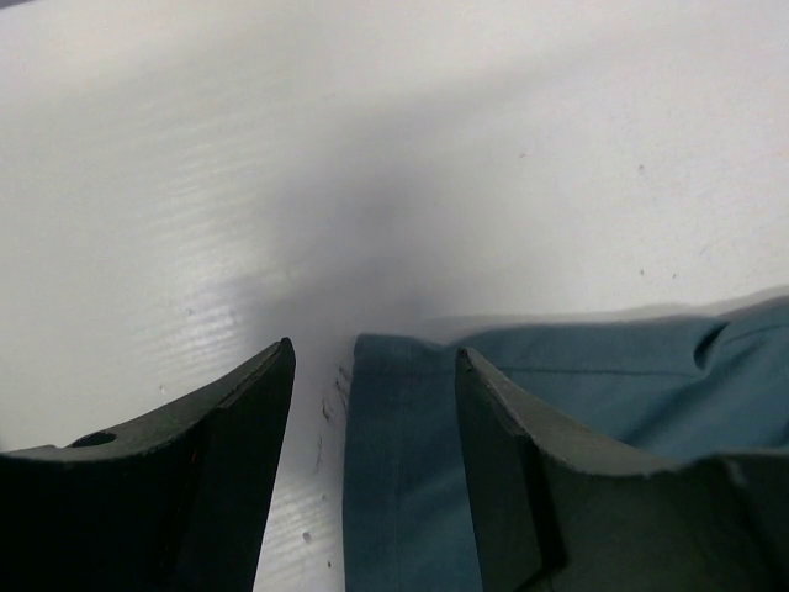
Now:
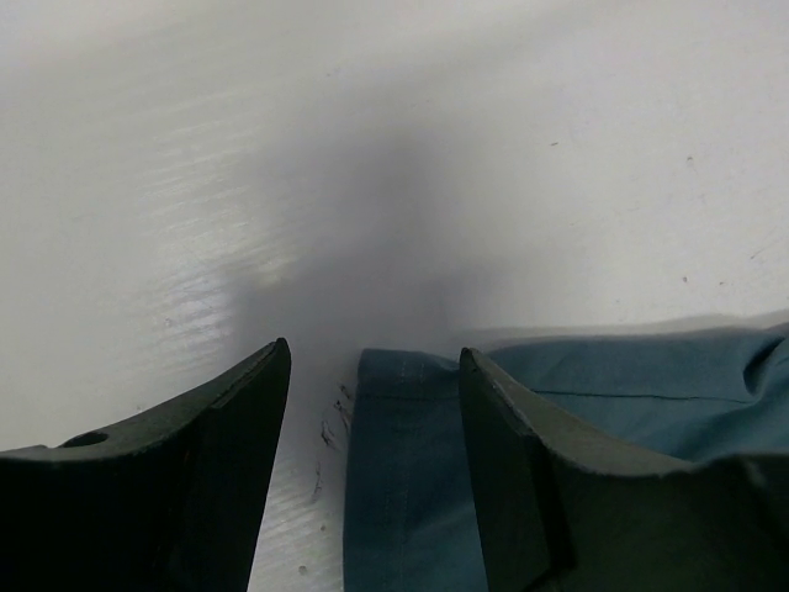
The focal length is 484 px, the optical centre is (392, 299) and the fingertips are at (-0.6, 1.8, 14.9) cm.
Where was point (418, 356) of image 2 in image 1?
[407, 339]
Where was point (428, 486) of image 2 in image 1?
[419, 455]
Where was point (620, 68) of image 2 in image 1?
[578, 90]
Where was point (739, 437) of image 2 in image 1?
[692, 409]
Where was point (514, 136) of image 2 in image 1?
[491, 152]
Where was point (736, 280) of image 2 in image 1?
[687, 273]
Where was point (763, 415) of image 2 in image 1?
[715, 389]
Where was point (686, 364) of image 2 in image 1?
[642, 344]
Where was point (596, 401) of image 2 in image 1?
[563, 377]
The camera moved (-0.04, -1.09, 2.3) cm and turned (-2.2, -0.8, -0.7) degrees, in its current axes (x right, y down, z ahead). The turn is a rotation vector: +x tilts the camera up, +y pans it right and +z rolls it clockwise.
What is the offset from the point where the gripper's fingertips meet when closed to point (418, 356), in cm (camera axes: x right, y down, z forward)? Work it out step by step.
Same point in image 1: (407, 339)
Lens distortion: small
Corrected for the turn = (407, 339) rotated by (2.2, 0.8, 0.7) degrees = (413, 321)
Shift in y = 321 - 356 = -35 px
Pixels from centre = 321 - 299 = 22 px
Depth = (focal length * move down - pixels from centre * move ahead) / shift = (484 * (-1.09) - 22 * 2.3) / (-35) = (-527.56 - 50.6) / (-35) = -578.16 / (-35) = 16.5 cm
Right of the camera = (x - centre x) * depth / focal length = (418 - 392) * 16.5 / 484 = 0.9 cm
Down from the camera = (y - centre y) * depth / focal length = (356 - 299) * 16.5 / 484 = 1.9 cm
Offset = (right, down, depth) - fingertips = (0.9, 1.9, 16.5) - (-0.6, 1.8, 14.9) = (1.5, 0.1, 1.6) cm
Between the fingers? maybe
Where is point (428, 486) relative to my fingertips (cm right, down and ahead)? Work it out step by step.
Same point in image 1: (419, 455)
Lens distortion: small
Corrected for the turn = (419, 455) rotated by (2.2, 0.8, 0.7) degrees = (424, 435)
Shift in y = 435 - 486 = -51 px
Pixels from centre = 435 - 299 = 136 px
Depth = (focal length * move down - pixels from centre * move ahead) / shift = (484 * (-1.09) - 136 * 2.3) / (-51) = (-527.56 - 312.8) / (-51) = -840.36 / (-51) = 16.5 cm
Right of the camera = (x - centre x) * depth / focal length = (428 - 392) * 16.5 / 484 = 1.2 cm
Down from the camera = (y - centre y) * depth / focal length = (486 - 299) * 16.5 / 484 = 6.4 cm
Offset = (right, down, depth) - fingertips = (1.2, 6.4, 16.5) - (-0.6, 1.8, 14.9) = (1.8, 4.6, 1.6) cm
Between the fingers? no
